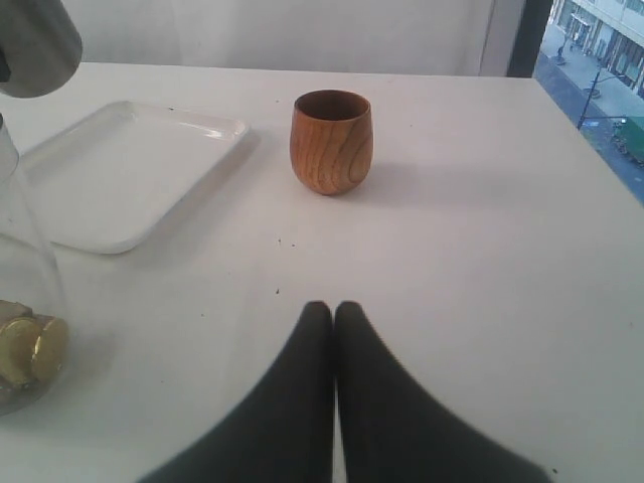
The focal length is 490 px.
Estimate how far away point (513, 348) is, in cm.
32.1
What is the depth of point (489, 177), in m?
0.50
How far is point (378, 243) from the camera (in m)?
0.41
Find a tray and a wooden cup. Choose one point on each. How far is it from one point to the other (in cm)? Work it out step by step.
Tray: pixel (132, 166), depth ≈ 49.4 cm
Wooden cup: pixel (332, 141), depth ≈ 41.6 cm
Offset across the image ≈ 19.7 cm
Depth offset = 49.4 − 41.6 = 7.8 cm
Total distance = √(offset across the image² + depth offset²) = √(19.7² + 7.8²) = 21.2 cm
